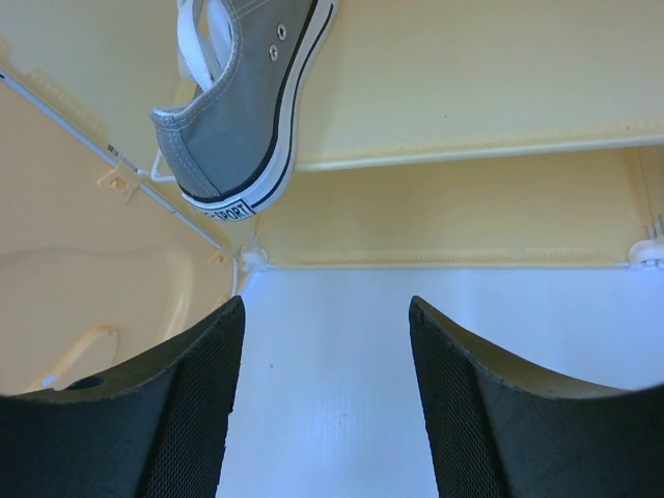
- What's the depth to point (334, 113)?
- 257 millimeters
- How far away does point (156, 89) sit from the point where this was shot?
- 297 millimeters
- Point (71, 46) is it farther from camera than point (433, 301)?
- no
